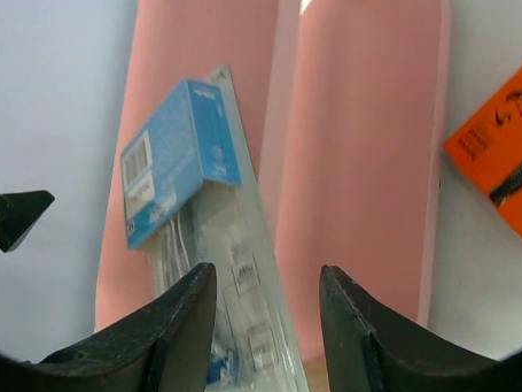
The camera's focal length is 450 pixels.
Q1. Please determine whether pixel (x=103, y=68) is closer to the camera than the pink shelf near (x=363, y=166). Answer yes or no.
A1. no

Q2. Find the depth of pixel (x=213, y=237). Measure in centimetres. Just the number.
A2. 23.2

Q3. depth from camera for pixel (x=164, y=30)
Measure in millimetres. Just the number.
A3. 319

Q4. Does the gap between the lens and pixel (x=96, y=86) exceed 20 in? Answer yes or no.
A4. yes

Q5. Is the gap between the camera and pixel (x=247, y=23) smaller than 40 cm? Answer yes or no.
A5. yes

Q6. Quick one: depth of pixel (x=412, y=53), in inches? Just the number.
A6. 14.2

